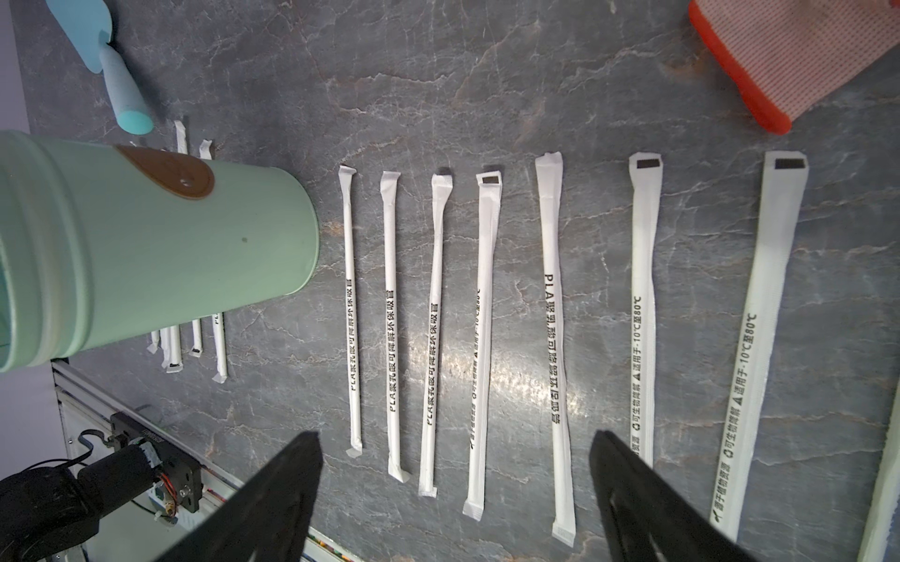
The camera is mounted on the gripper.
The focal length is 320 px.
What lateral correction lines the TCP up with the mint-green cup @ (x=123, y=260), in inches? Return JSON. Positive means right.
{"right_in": -6.3}
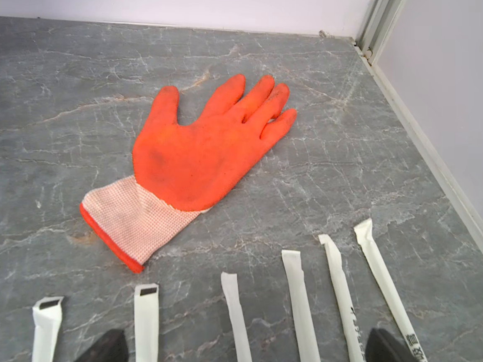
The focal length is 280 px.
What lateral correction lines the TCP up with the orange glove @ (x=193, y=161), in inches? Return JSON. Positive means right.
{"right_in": -1.7}
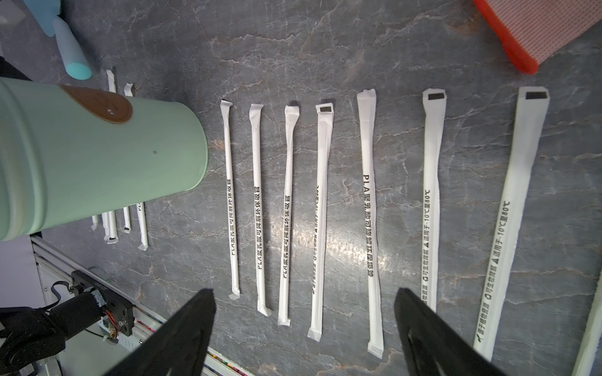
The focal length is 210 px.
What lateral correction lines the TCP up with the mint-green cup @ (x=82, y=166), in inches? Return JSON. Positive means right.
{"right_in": -6.3}
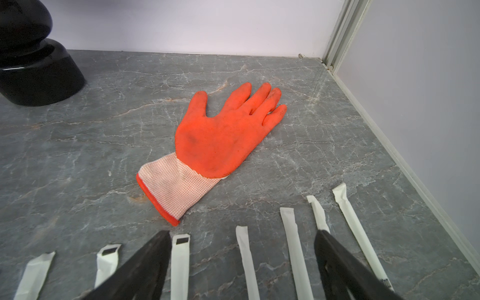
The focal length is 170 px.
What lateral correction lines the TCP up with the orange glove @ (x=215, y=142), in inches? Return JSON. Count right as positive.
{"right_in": -1.2}
